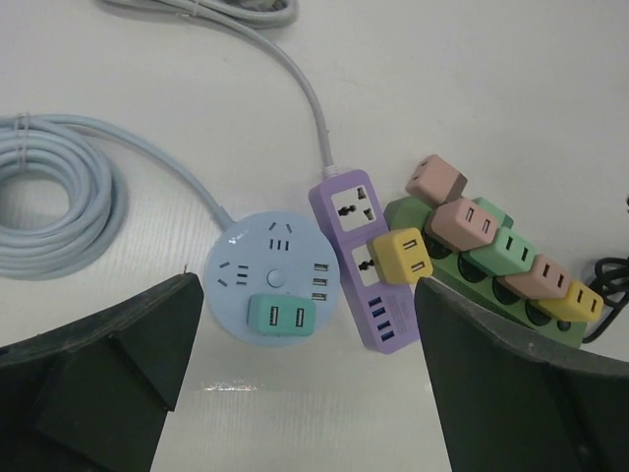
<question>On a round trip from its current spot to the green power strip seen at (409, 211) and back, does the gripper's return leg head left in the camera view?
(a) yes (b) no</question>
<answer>a</answer>
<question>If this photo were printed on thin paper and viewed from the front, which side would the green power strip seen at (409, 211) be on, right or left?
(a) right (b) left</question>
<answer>a</answer>
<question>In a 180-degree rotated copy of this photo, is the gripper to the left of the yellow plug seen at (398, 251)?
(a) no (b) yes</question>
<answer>a</answer>
